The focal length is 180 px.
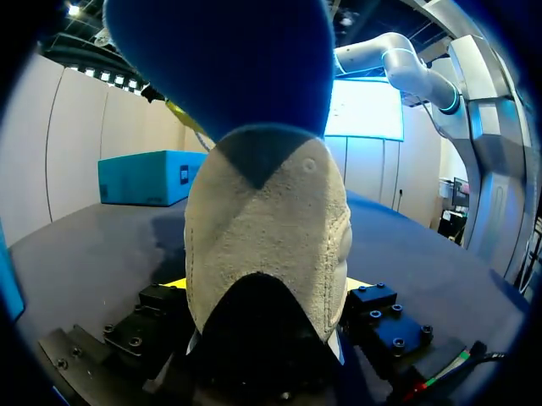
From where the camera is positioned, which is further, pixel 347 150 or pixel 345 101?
pixel 347 150

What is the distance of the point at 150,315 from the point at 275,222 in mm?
77

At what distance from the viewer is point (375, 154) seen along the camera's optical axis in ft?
6.331

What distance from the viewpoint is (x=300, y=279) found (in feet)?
0.221

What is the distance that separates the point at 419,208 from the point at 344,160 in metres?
1.431

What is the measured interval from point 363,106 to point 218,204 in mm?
1835

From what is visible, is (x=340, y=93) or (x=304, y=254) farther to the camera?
(x=340, y=93)

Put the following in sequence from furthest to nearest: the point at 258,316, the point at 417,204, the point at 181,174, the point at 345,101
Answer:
1. the point at 417,204
2. the point at 345,101
3. the point at 181,174
4. the point at 258,316

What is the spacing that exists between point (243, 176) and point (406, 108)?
2828 mm

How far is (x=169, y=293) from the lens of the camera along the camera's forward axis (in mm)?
80

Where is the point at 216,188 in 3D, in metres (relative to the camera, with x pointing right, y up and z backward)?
(-0.022, 0.008, -0.072)

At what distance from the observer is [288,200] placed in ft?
0.229

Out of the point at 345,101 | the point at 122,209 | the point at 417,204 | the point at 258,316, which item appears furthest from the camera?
the point at 417,204

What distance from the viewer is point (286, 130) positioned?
0.070 meters

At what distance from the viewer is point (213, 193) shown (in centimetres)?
7.2

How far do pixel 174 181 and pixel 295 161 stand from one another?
43.8 cm

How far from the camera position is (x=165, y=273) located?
15.6 cm

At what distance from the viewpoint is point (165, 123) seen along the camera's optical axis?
2.177 meters

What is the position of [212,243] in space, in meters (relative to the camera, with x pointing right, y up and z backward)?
(-0.023, -0.015, -0.071)

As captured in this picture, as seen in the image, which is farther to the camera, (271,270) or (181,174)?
(181,174)

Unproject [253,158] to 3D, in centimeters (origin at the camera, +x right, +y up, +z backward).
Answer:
(-0.6, 2.0, -7.0)

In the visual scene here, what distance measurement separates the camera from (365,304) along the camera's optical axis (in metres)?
0.072
